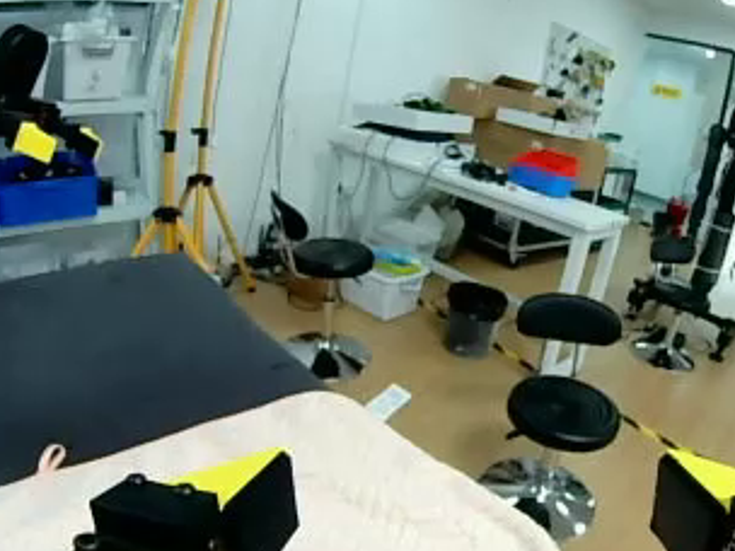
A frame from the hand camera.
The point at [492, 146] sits 2.93 metres from the camera.
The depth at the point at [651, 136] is 4.33 metres.
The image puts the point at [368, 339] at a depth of 2.19 metres.
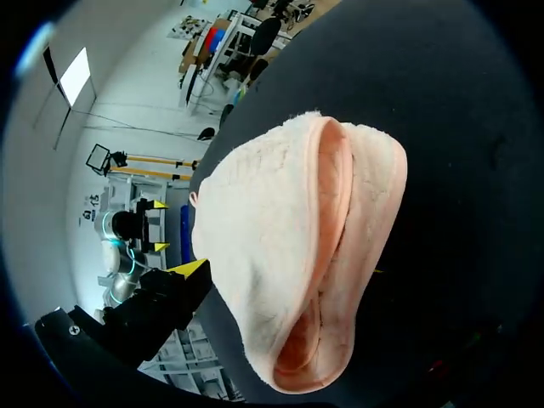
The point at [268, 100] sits 0.19 metres from the camera.
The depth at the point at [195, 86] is 1.62 metres.
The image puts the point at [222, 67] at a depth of 2.14 metres.
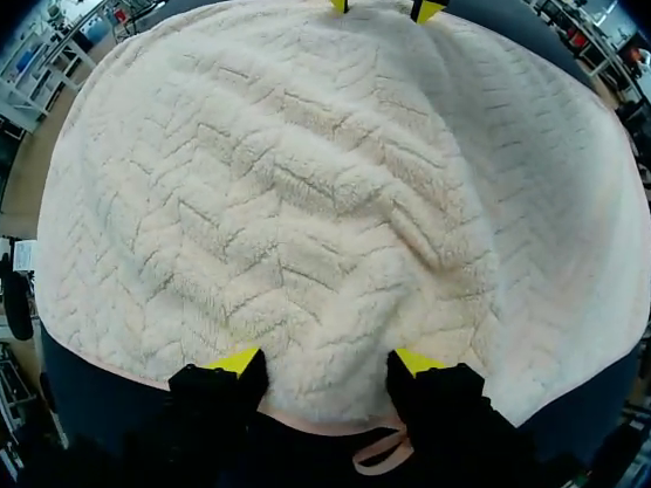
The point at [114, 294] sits 0.10 metres from the camera.
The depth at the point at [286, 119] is 0.11 metres.
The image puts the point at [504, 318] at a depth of 0.10 metres.
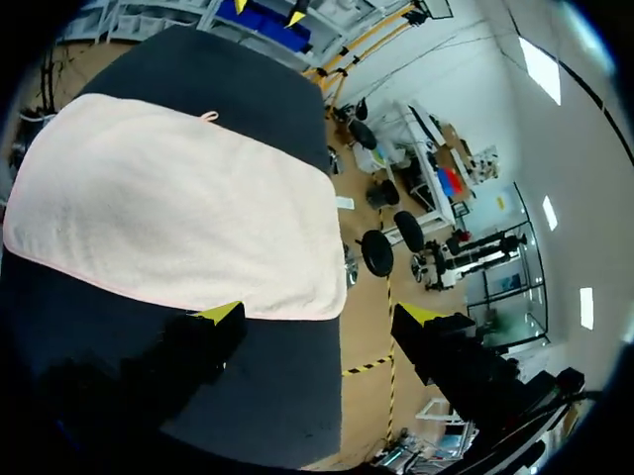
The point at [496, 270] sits 3.21 metres from the camera.
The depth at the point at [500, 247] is 1.85 metres.
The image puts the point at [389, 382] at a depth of 1.43 metres.
